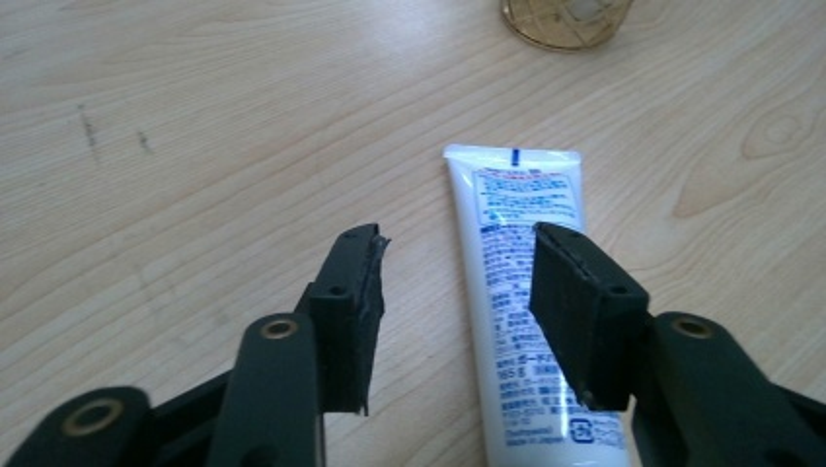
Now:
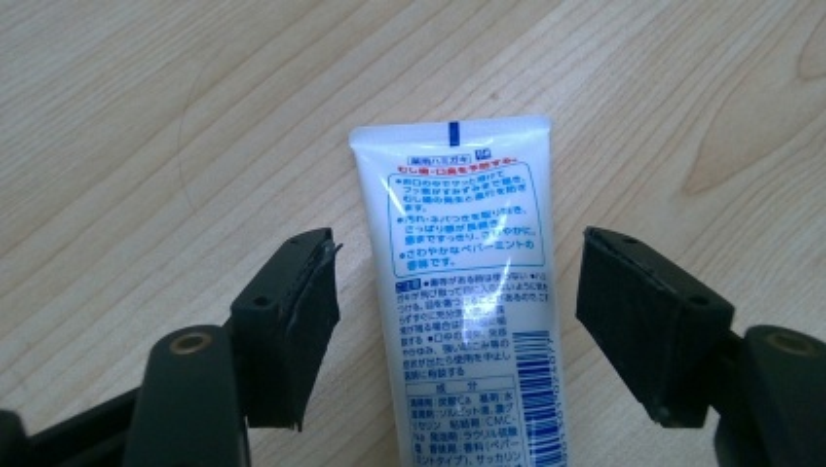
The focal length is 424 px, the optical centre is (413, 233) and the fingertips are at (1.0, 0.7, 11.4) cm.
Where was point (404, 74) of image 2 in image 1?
[480, 124]
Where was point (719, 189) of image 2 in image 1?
[699, 216]
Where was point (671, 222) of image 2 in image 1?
[667, 233]
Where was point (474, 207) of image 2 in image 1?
[532, 194]
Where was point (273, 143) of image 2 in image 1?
[386, 152]
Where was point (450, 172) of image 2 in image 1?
[513, 178]
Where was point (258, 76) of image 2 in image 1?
[379, 113]
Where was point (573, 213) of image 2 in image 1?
[596, 219]
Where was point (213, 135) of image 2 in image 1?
[344, 143]
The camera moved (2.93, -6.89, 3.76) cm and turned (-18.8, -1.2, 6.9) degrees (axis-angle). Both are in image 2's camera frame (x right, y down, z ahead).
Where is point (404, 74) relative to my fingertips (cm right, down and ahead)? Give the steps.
In image 1: (480, 124)
Lens distortion: small
Without the rotation = (480, 124) rotated by (18.8, 1.2, -6.9) degrees = (476, -55)
Disparity in y = -55 - 74 = -129 px
Pixels from centre = -55 - 233 = -288 px
Depth = (focal length · move down - pixels from centre · move ahead) / disparity = (424 · (-6.89) - (-288) · 3.76) / (-129) = (-2921.36 - (-1082.88)) / (-129) = -1838.48 / (-129) = 14.3 cm
Right of the camera = (x - centre x) · depth / focal length = (404 - 413) · 14.3 / 424 = -0.3 cm
Down from the camera = (y - centre y) · depth / focal length = (74 - 233) · 14.3 / 424 = -5.4 cm
Offset = (right, down, depth) - fingertips = (-0.3, -5.4, 14.3) - (1.0, 0.7, 11.4) = (-1.3, -6.1, 2.9) cm
Between the fingers? no
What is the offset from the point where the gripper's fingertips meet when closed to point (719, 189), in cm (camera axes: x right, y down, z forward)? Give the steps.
In image 1: (699, 216)
Lens distortion: small
Without the rotation = (699, 216) rotated by (18.8, 1.2, -6.9) degrees = (724, 28)
Disparity in y = 28 - 189 = -161 px
Pixels from centre = 28 - 233 = -205 px
Depth = (focal length · move down - pixels from centre · move ahead) / disparity = (424 · (-6.89) - (-205) · 3.76) / (-161) = (-2921.36 - (-770.8)) / (-161) = -2150.56 / (-161) = 13.4 cm
Right of the camera = (x - centre x) · depth / focal length = (719 - 413) · 13.4 / 424 = 9.7 cm
Down from the camera = (y - centre y) · depth / focal length = (189 - 233) · 13.4 / 424 = -1.4 cm
Offset = (right, down, depth) - fingertips = (9.7, -1.4, 13.4) - (1.0, 0.7, 11.4) = (8.7, -2.1, 2.0) cm
Between the fingers? no
